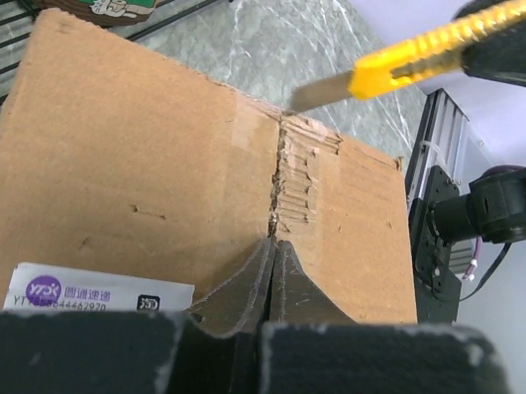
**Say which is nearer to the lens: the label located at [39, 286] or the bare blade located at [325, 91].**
The label

